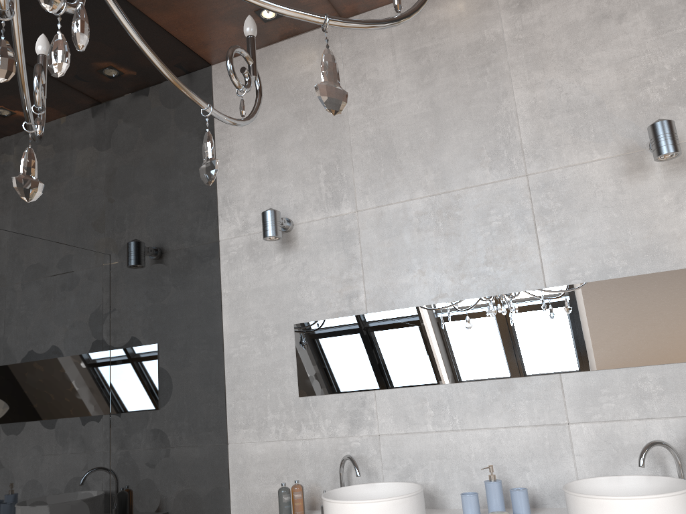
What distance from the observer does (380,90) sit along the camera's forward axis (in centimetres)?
318

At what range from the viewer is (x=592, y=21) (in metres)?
2.79

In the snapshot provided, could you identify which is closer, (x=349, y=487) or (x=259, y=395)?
(x=349, y=487)

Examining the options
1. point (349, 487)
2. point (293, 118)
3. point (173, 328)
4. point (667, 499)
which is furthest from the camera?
point (293, 118)

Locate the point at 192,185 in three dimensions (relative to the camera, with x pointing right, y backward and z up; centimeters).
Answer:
(-83, -329, 40)

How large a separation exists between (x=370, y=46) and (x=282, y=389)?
6.26 feet

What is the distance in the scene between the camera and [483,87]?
295 cm

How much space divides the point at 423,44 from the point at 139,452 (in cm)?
243

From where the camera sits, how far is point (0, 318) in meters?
2.09

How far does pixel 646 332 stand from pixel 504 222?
76 cm

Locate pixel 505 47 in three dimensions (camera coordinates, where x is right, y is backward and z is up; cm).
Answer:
(80, -294, 104)

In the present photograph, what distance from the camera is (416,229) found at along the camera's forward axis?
9.72ft

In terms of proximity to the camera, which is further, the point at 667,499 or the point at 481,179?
the point at 481,179

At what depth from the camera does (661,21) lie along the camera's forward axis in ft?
8.75

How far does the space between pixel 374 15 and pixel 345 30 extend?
18 centimetres

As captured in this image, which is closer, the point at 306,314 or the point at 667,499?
the point at 667,499

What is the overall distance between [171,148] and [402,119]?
1234mm

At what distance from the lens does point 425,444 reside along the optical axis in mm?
2765

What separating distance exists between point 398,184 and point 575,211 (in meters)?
0.86

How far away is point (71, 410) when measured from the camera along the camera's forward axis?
2.31 metres

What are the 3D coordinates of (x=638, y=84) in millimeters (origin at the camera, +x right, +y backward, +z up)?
(1324, -2660, 772)

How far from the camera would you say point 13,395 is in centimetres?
209

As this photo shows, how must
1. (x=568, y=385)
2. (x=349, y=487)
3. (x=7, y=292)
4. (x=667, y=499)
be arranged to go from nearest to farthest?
(x=667, y=499) → (x=7, y=292) → (x=568, y=385) → (x=349, y=487)
